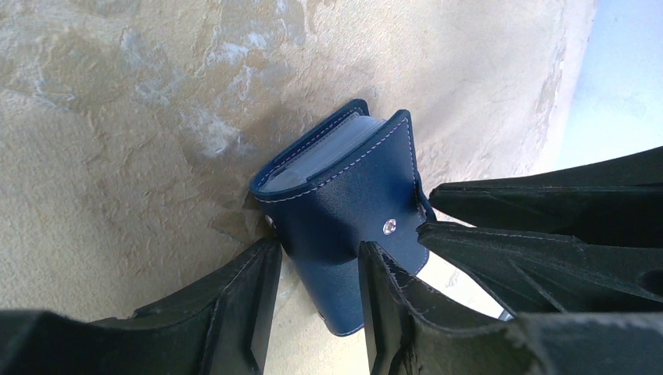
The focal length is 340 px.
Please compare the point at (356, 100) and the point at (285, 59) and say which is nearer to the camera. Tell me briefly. The point at (285, 59) is closer to the camera.
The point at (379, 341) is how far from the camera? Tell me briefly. It's about 102 millimetres away.
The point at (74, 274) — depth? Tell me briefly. It's 100 millimetres away.
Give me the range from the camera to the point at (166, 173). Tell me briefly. Somewhere near 111 millimetres.
